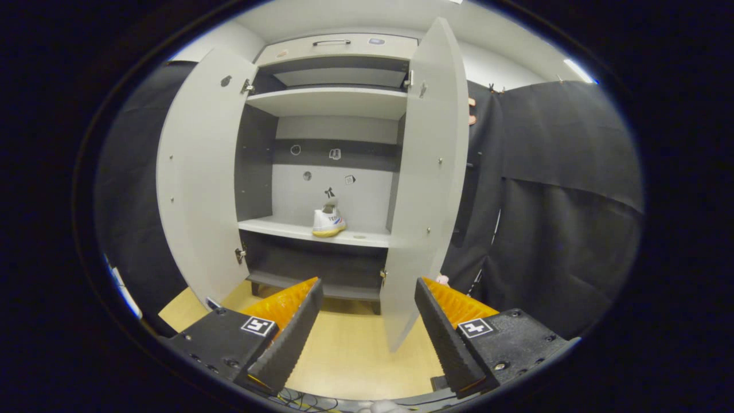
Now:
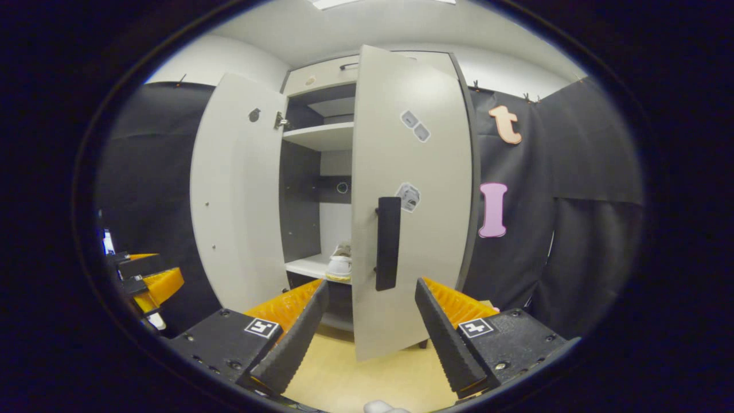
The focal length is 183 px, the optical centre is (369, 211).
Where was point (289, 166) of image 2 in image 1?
[248, 127]
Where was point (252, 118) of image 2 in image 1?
[223, 83]
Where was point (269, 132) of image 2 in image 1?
[235, 96]
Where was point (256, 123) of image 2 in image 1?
[225, 88]
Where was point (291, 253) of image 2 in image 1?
[243, 212]
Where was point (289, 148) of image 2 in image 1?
[250, 111]
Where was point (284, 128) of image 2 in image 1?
[249, 93]
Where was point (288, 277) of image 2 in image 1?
[240, 235]
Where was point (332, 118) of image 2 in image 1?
[294, 87]
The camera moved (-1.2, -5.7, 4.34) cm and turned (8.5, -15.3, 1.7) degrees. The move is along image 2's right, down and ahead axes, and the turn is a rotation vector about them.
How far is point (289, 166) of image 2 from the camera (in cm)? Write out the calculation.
Same point in image 1: (248, 127)
Lens distortion: too large to triangulate
Estimated depth ≈ 51.7 cm
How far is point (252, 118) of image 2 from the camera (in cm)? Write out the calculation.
Same point in image 1: (223, 83)
Lens distortion: too large to triangulate
Estimated depth ≈ 32.7 cm
